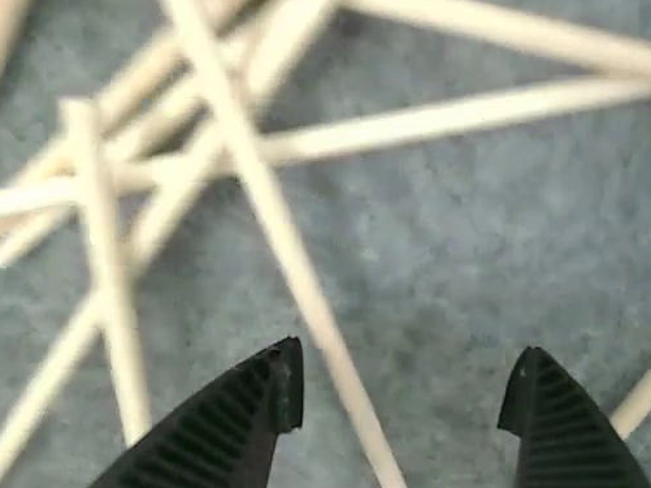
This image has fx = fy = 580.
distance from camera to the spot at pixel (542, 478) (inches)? 3
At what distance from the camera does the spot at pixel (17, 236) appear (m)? 0.12
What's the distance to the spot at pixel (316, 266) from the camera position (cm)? 13
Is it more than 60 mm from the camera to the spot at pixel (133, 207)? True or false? True.
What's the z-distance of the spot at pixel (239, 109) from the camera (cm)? 11
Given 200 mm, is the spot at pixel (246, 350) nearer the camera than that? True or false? True.
